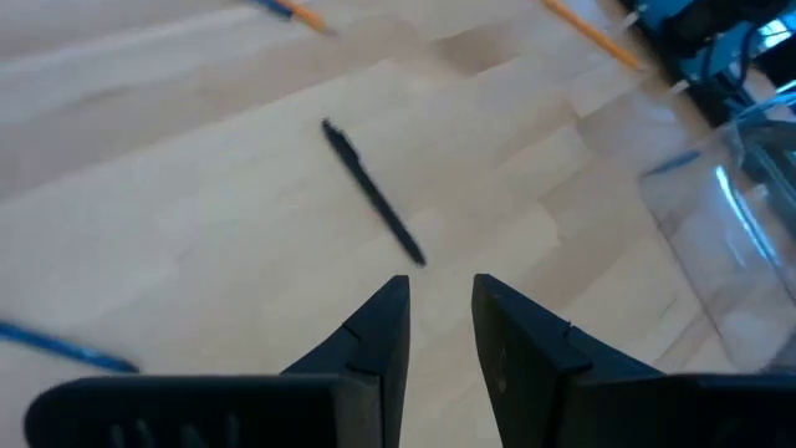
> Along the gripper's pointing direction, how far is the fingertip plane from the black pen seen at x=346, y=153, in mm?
239
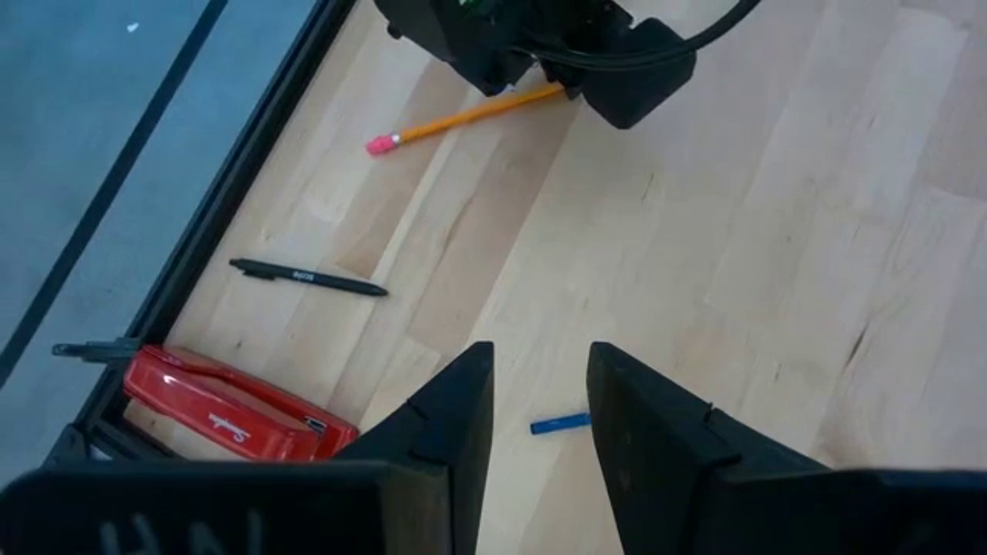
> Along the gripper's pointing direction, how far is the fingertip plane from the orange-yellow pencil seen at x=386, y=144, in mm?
340
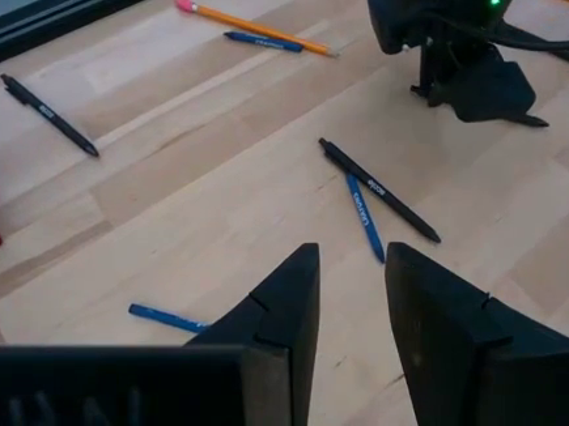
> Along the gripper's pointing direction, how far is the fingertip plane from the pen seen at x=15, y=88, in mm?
330
